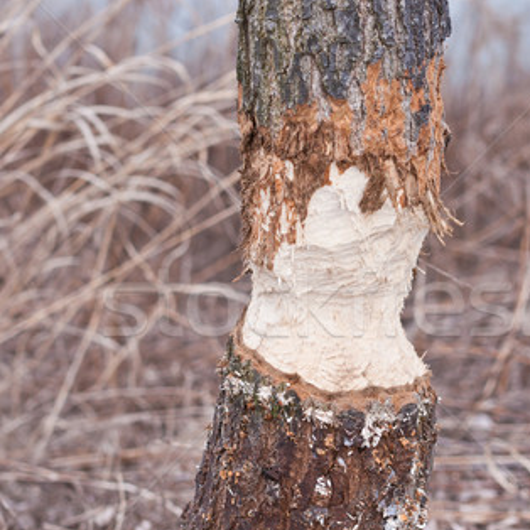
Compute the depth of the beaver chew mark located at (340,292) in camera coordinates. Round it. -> 1.7 m.
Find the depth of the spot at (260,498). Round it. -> 1.7 m.
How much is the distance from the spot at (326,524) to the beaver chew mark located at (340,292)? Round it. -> 0.3 m.
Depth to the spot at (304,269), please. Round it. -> 1.6 m.
